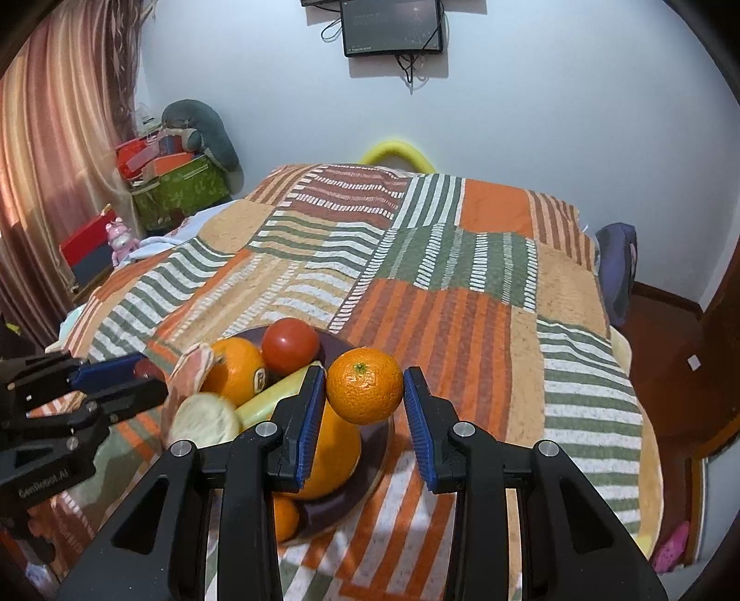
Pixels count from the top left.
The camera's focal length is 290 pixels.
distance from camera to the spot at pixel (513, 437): 18 centimeters.
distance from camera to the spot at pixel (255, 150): 131 centimeters.
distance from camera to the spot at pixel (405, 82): 89 centimeters.
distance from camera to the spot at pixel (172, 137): 108 centimeters.
